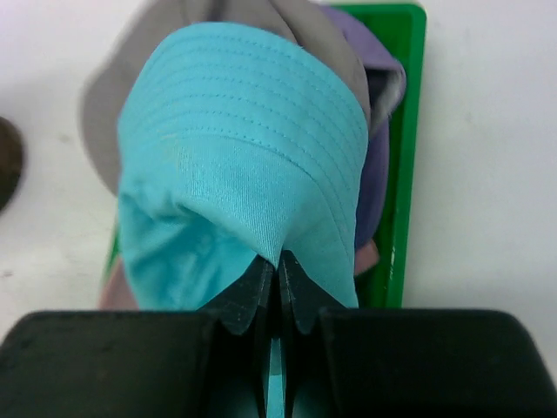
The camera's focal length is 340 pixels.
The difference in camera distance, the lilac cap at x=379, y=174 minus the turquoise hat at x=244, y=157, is 13.1 centimetres.
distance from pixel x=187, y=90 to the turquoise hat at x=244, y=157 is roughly 3.7 centimetres
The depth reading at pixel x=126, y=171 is 14.7 centimetres.
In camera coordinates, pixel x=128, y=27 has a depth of 43.0 centimetres.
